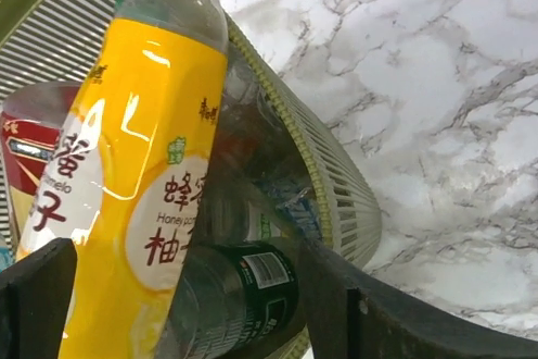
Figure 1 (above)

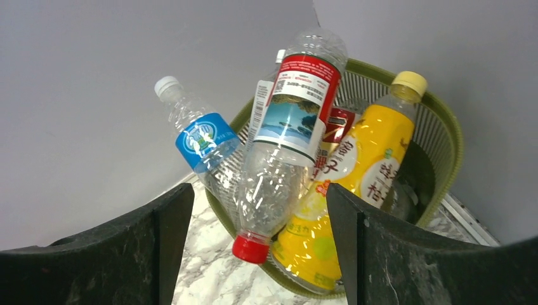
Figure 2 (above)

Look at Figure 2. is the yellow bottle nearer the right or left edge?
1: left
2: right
2
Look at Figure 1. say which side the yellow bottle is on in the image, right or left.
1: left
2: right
1
